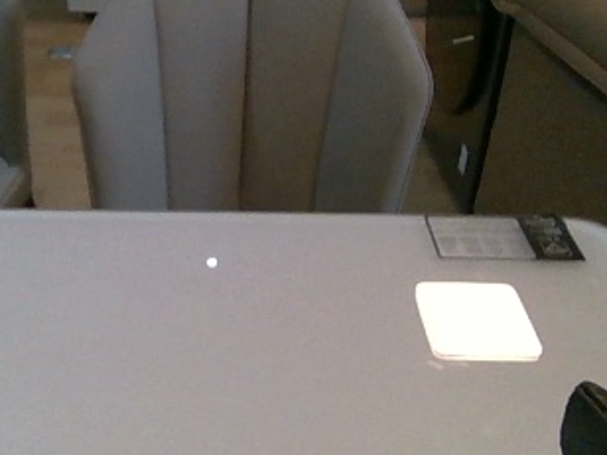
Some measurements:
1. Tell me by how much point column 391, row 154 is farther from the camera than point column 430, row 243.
Around 0.246 m, I think.
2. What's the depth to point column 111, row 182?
It's 1.024 m away.
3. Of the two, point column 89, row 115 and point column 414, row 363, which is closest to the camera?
Going with point column 414, row 363.
